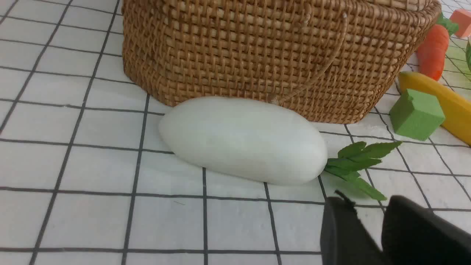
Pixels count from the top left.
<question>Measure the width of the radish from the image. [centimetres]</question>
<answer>Approximately 5.7 cm.</answer>
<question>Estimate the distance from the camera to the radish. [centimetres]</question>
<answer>22.5 cm, roughly.</answer>
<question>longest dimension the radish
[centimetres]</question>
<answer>It comes to about 12.6 cm.</answer>
